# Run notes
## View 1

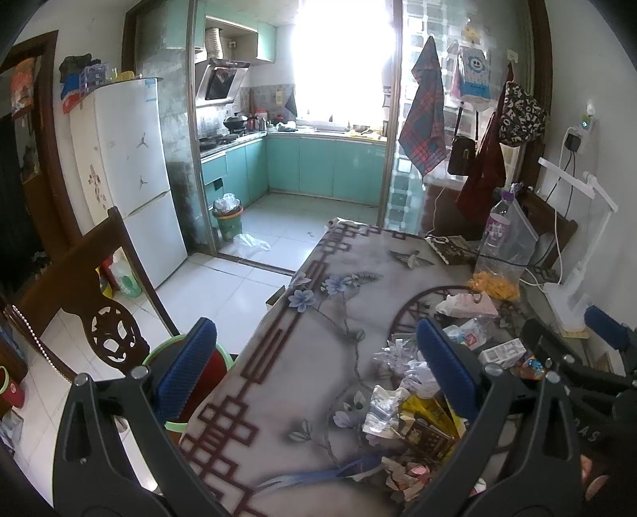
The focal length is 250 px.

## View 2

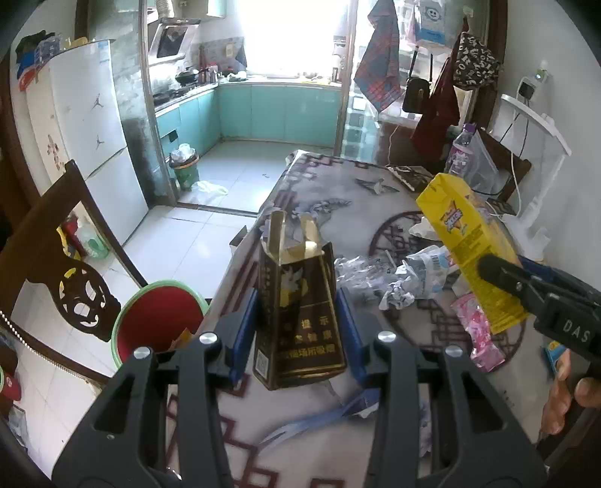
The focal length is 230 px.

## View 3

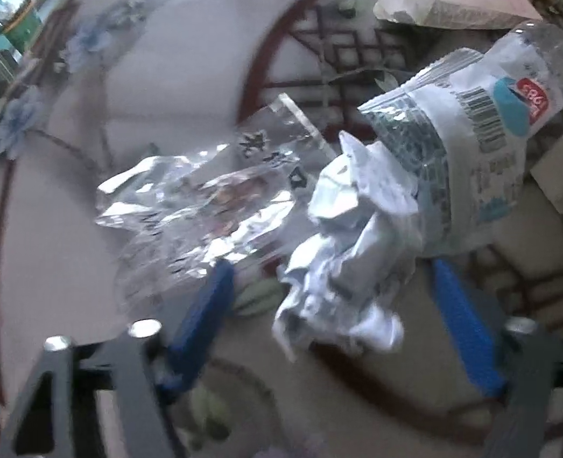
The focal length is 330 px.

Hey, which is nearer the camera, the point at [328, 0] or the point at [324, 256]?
The point at [324, 256]
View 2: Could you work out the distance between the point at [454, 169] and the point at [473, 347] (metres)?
0.439 m
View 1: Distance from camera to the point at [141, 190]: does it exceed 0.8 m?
Yes
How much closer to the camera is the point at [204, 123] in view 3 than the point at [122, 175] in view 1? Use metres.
0.882 m
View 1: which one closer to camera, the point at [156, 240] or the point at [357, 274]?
The point at [357, 274]
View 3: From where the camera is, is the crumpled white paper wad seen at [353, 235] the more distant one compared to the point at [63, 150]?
No
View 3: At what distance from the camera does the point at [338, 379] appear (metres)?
0.145 m
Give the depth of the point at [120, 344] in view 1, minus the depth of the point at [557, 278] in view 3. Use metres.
0.298 m
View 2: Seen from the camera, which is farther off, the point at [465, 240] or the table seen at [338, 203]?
The table seen at [338, 203]
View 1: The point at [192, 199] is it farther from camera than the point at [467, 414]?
Yes
